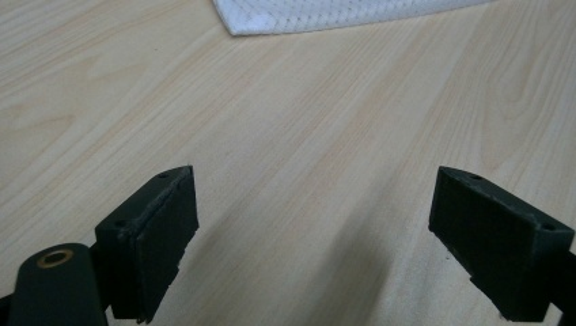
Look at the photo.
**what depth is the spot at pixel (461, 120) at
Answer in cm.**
15.2

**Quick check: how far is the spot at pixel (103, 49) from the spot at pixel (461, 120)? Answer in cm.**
18.8

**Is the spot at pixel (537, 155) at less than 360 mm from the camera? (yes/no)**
Yes.

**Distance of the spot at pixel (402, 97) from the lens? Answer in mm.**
156

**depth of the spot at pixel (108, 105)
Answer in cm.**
13.5

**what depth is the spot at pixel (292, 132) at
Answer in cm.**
13.8

